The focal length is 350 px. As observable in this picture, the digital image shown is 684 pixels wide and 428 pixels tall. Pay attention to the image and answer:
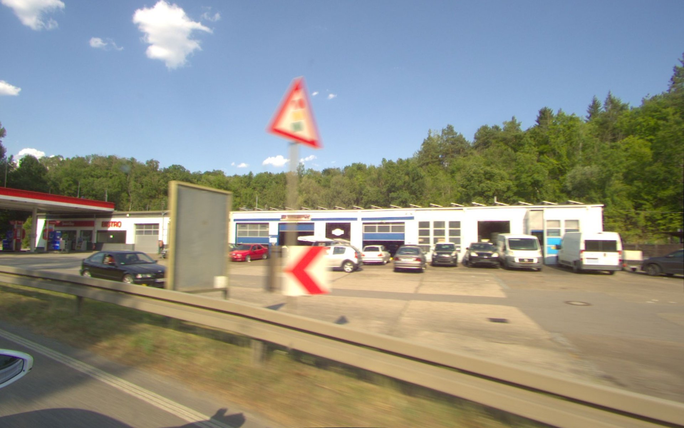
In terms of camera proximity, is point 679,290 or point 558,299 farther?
point 679,290

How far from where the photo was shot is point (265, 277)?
17594 millimetres

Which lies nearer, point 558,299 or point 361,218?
point 558,299

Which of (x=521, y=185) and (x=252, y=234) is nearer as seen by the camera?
(x=252, y=234)

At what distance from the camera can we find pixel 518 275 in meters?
20.1

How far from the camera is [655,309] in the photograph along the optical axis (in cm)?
1091

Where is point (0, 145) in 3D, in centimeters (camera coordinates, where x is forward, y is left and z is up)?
(7817, 7637, 1616)

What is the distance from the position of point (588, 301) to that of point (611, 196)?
45110mm

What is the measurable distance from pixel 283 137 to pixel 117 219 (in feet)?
141

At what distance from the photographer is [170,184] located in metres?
5.84

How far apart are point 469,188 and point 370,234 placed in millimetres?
37448

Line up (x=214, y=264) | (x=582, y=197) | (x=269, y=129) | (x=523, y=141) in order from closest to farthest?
1. (x=269, y=129)
2. (x=214, y=264)
3. (x=582, y=197)
4. (x=523, y=141)

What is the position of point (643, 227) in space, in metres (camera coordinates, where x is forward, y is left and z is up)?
(45.77, -39.41, -0.88)

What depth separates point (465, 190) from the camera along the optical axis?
6214cm

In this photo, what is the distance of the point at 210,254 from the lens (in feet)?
21.2

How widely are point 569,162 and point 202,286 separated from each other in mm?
69295

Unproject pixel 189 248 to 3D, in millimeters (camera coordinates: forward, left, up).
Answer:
(6115, 2678, -470)

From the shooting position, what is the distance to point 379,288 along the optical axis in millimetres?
14931

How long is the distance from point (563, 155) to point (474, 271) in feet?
169

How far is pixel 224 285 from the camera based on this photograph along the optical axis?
6.72 m

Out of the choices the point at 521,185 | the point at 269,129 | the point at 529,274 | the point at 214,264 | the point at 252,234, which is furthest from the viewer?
the point at 521,185

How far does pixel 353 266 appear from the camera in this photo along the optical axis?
20.5m

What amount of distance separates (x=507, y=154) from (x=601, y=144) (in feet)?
63.2
